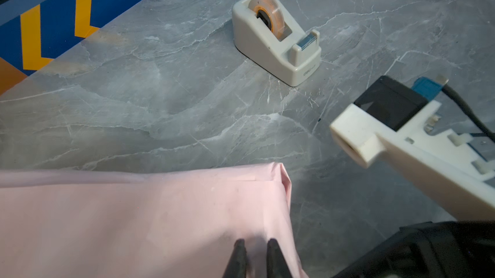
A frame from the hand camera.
Q: Would the hand remain short of the small beige tape dispenser located at 271,38 following a 30 centimeters forward move along its axis?
A: no
Q: Which way in the onboard image, up or down, gets the tool pointing at the small beige tape dispenser located at 271,38?
A: up
Q: left or right of the jaws: the small beige tape dispenser located at 271,38
A: right
